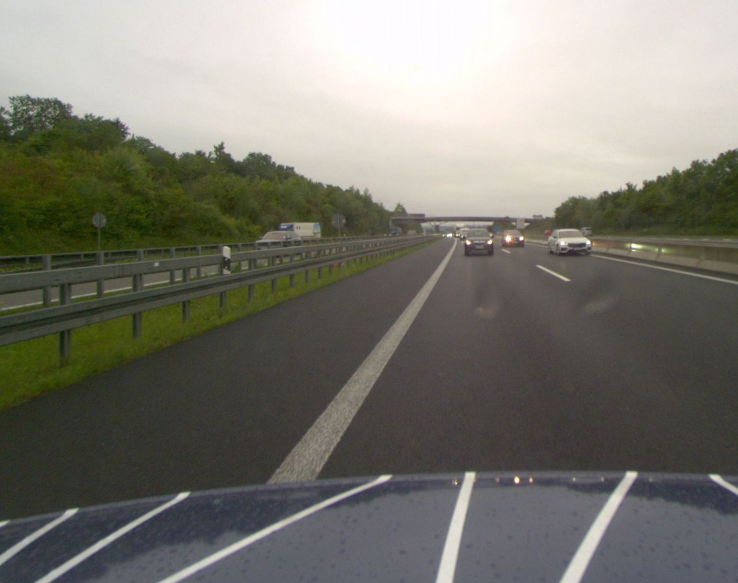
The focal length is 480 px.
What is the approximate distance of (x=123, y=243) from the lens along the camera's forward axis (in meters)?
33.4

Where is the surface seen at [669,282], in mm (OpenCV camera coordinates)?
(8402, -169, 11933)

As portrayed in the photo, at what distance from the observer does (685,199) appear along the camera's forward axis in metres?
67.0

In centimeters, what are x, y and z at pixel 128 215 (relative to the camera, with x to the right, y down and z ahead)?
(-1502, -519, 3497)

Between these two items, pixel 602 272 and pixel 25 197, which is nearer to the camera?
pixel 602 272

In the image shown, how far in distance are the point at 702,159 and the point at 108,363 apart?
84.9 metres

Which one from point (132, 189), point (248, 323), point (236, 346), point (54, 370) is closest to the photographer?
point (54, 370)

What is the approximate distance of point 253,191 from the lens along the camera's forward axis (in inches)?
3210

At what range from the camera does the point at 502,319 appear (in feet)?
28.2

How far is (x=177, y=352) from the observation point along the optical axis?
8.12m

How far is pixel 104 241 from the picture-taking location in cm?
3220

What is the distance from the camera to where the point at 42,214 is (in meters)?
29.5

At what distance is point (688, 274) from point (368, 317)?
11003mm

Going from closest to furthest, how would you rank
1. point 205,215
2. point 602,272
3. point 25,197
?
1. point 602,272
2. point 25,197
3. point 205,215

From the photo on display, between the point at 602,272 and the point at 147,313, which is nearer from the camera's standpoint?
the point at 147,313

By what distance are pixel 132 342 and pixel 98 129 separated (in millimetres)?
91843

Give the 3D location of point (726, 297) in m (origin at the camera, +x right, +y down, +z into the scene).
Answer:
(7.86, 0.20, 9.16)

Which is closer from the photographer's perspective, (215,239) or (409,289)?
(409,289)

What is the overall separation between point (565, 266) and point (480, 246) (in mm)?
10333

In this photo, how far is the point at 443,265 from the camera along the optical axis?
2194 cm

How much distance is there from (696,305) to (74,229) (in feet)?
106

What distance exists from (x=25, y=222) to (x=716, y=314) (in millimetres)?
30866

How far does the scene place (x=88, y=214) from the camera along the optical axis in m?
31.4
